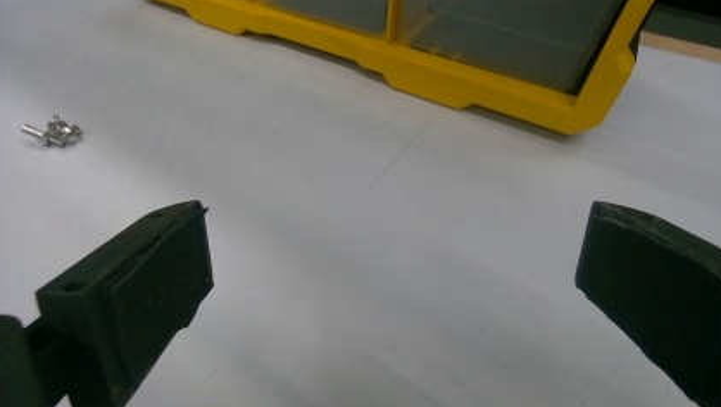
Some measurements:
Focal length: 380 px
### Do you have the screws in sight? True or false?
True

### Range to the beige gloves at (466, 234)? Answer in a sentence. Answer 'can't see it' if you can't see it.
can't see it

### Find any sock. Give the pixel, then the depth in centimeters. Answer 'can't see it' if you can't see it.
can't see it

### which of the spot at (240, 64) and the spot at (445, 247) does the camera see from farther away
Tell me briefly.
The spot at (240, 64).

